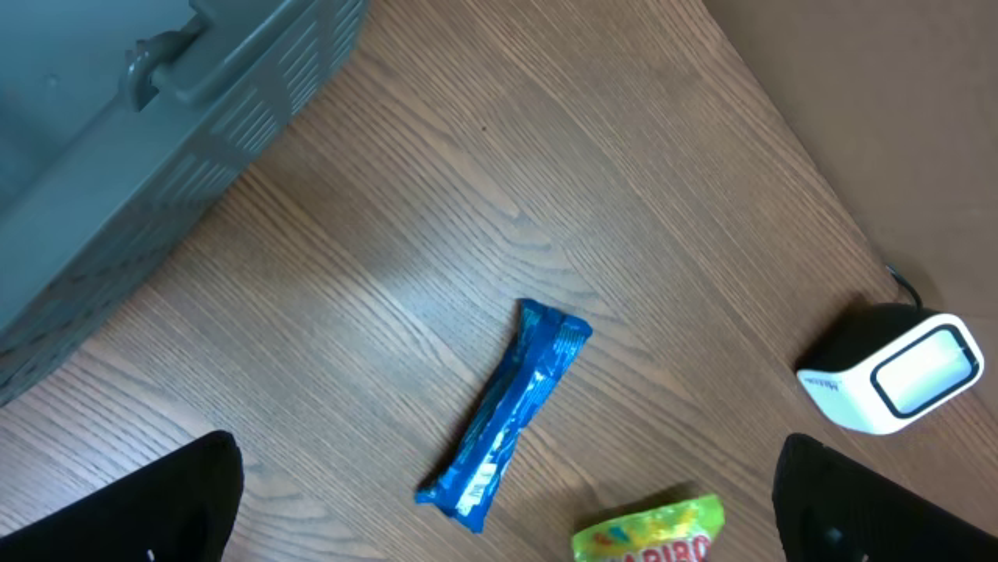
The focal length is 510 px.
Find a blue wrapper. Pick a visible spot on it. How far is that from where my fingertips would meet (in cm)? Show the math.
Where the fingertips would meet: pixel (496, 461), depth ≈ 9.5 cm
Blue wrapper: pixel (552, 334), depth ≈ 40.9 cm
Forward = object depth − fingertip depth = 40.9 − 9.5 = 31.4 cm
Right of the fingertips ≈ 4.2 cm
Down from the fingertips ≈ 0.9 cm
Distance = √(forward² + right² + down²) = √(31.4² + 4.2² + 0.9²) = 31.7 cm
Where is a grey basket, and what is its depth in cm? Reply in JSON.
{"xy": [70, 194], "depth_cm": 15.0}
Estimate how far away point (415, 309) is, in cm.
40.6
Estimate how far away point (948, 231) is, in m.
0.45
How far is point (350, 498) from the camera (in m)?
0.41
